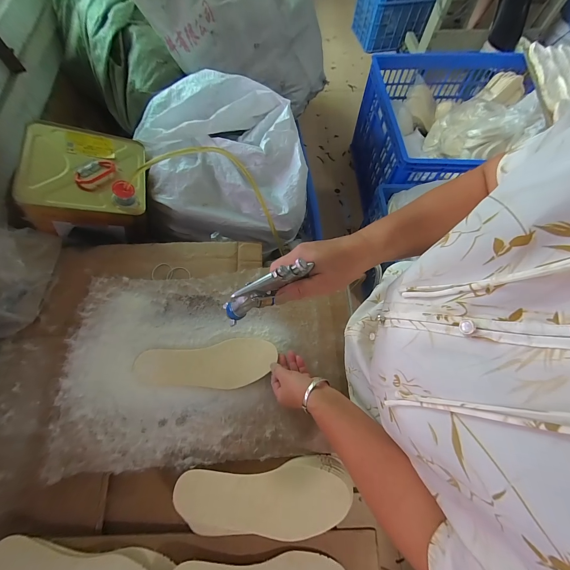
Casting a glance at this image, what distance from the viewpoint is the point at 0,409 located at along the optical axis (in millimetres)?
492

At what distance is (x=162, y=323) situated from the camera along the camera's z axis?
533 mm

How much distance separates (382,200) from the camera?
3.746 ft

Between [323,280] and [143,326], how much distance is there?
1.347 feet

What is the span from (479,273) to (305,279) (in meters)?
0.16

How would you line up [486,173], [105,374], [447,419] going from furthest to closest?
[105,374], [486,173], [447,419]

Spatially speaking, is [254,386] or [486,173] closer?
[486,173]

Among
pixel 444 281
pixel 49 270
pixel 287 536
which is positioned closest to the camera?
pixel 444 281

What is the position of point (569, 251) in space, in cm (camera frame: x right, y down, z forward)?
(19.8, -2.4, 18.1)

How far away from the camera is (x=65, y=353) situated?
1.633 ft

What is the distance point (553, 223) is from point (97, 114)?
1367 millimetres

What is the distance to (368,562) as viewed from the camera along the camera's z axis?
0.43 metres

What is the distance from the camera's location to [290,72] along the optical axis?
929 mm

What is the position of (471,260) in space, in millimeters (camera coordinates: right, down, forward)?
(163, -22, 228)

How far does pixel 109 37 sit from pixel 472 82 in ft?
5.64

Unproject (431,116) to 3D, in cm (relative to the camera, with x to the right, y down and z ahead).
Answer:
(83.9, -96.3, 148.9)

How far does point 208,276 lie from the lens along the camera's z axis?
0.59 metres

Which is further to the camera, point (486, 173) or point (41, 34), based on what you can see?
point (41, 34)

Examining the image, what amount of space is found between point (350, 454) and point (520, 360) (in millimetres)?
231

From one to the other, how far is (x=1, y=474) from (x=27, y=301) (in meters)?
0.32

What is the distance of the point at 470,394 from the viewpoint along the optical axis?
19.7cm

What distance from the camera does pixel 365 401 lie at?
409mm
